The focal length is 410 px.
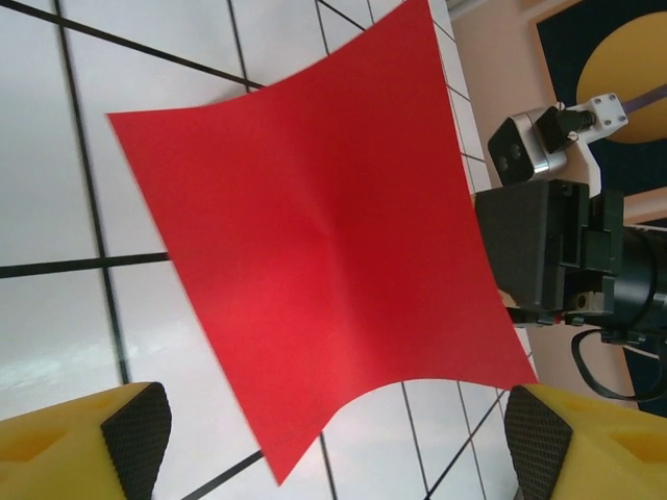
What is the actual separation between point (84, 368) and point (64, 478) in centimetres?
9.9

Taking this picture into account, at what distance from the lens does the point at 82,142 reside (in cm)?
16.2

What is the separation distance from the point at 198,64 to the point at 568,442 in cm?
22.9

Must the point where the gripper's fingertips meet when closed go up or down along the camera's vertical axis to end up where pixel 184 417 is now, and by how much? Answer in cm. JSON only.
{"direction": "down", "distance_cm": 3.5}

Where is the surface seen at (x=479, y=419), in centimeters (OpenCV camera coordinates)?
(15.0, 16.9, 41.4)

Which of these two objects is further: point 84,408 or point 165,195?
point 165,195

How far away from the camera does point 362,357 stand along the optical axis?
249 mm

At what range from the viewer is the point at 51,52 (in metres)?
0.160

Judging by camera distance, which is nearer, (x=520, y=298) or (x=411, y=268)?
(x=520, y=298)

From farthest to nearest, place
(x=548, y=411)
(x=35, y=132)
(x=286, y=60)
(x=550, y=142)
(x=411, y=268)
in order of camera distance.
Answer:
1. (x=286, y=60)
2. (x=550, y=142)
3. (x=411, y=268)
4. (x=35, y=132)
5. (x=548, y=411)

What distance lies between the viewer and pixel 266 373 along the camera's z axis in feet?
0.690

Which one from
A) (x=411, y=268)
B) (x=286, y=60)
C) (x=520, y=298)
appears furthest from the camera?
(x=286, y=60)

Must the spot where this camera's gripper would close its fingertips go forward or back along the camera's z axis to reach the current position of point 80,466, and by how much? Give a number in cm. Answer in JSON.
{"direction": "back", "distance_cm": 2.9}

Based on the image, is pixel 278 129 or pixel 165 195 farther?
pixel 278 129

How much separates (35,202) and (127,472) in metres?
0.111

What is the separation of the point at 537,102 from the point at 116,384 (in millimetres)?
709

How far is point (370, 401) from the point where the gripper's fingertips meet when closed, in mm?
195

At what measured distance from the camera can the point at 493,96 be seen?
27.10 inches

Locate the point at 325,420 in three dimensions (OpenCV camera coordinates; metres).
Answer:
(-0.003, 0.097, 0.238)

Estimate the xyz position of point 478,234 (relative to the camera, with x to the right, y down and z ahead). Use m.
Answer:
(0.064, -0.008, 0.178)

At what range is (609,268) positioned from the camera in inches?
7.38

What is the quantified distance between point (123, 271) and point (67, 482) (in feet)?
0.378

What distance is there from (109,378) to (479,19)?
2.561 feet

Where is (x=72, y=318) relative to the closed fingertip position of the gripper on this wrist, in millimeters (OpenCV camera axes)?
(-94, -11, 53)

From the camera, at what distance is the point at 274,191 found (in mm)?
230

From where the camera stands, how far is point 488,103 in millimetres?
692

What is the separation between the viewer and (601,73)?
60.6 cm
